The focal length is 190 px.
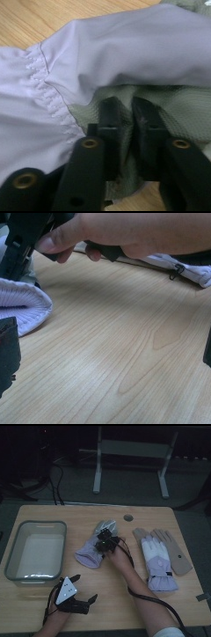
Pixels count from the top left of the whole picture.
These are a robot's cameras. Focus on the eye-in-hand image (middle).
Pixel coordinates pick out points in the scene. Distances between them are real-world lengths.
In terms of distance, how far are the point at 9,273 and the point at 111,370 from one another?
151mm

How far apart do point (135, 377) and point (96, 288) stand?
0.493ft

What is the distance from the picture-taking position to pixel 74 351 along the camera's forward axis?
0.17 m

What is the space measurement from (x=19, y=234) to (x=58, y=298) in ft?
0.28

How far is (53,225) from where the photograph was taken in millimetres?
198

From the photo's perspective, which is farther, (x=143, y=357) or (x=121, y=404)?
(x=143, y=357)

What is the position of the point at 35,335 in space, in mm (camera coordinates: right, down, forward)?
(-69, 17, 183)

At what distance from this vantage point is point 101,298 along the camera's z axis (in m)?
0.24

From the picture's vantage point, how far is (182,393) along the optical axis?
14.3 centimetres

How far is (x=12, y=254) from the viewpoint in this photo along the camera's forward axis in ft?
0.62

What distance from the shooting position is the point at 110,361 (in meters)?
0.16

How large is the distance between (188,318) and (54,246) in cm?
16.9

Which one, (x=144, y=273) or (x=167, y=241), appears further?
(x=144, y=273)

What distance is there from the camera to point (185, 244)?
17.4cm

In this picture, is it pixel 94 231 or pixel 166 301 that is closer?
pixel 94 231

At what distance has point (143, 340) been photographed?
7.37 inches

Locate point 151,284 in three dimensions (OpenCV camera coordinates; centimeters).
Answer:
(6.8, -5.0, 28.6)

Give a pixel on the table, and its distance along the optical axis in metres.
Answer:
[119, 345], 0.180 metres
